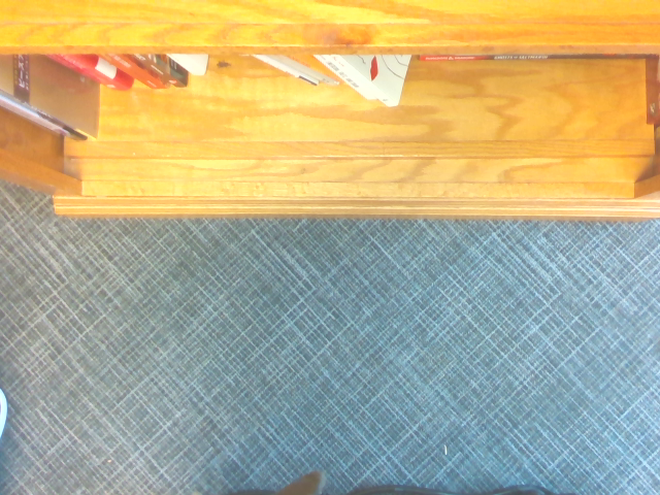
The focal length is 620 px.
| lens-to-spot at <187, 73> distance | 30 inches. |
